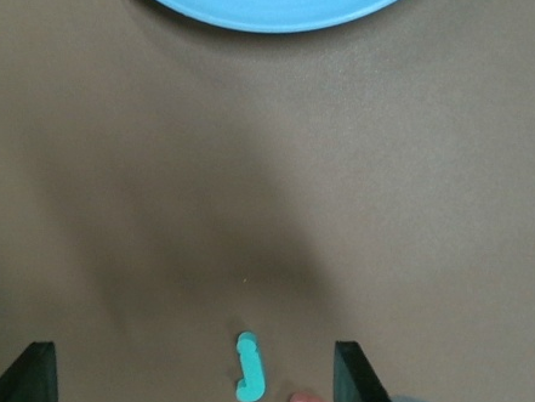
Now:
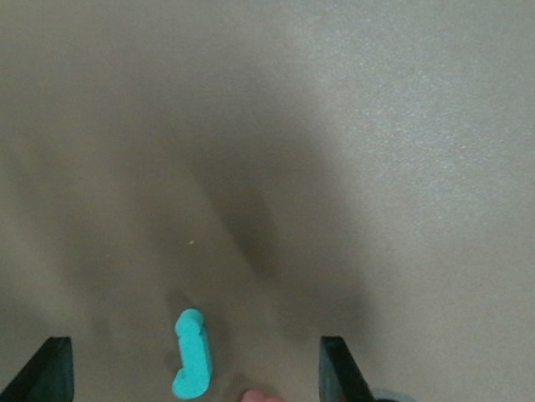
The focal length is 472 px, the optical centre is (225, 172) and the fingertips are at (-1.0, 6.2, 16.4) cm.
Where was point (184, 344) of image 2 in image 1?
[244, 359]
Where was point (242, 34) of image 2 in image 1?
[277, 122]
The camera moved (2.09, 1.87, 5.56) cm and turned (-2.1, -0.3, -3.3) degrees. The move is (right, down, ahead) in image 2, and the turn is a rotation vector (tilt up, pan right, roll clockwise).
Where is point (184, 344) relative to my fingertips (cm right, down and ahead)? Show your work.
Same point in image 1: (244, 359)
Lens distortion: small
With the camera's turn undone = (244, 359) rotated by (2.1, 0.3, 3.3) degrees = (236, 340)
Shift in x = 236 − 184 = 52 px
Pixels from centre = 236 − 225 = 11 px
Depth = (focal length × move right − pixels from centre × move ahead) ÷ shift = (472 × 2.09 − 11 × 5.56) ÷ 52 = (986.48 − 61.16) ÷ 52 = 925.32 ÷ 52 = 17.8 cm
Right of the camera = (x − centre x) × depth ÷ focal length = (184 − 225) × 17.8 ÷ 472 = -1.5 cm
Down from the camera = (y − centre y) × depth ÷ focal length = (344 − 172) × 17.8 ÷ 472 = 6.5 cm
Offset = (right, down, depth) − fingertips = (-1.5, 6.5, 17.8) − (-1.0, 6.2, 16.4) = (-0.5, 0.3, 1.4) cm
Between the fingers? maybe
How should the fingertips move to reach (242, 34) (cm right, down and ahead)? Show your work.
Same point in image 1: (277, 122)
Lens distortion: small
With the camera's turn undone = (277, 122) rotated by (2.1, 0.3, 3.3) degrees = (283, 108)
Shift in y = 108 − 34 = 74 px
Pixels from centre = 108 − 172 = -64 px
Depth = (focal length × move down − pixels from centre × move ahead) ÷ shift = (472 × 1.87 − (-64) × 5.56) ÷ 74 = (882.64 − (-355.84)) ÷ 74 = 1238.48 ÷ 74 = 16.7 cm
Right of the camera = (x − centre x) × depth ÷ focal length = (242 − 225) × 16.7 ÷ 472 = 0.6 cm
Down from the camera = (y − centre y) × depth ÷ focal length = (34 − 172) × 16.7 ÷ 472 = -4.9 cm
Offset = (right, down, depth) − fingertips = (0.6, -4.9, 16.7) − (-1.0, 6.2, 16.4) = (1.6, -11.1, 0.3) cm
Between the fingers? no
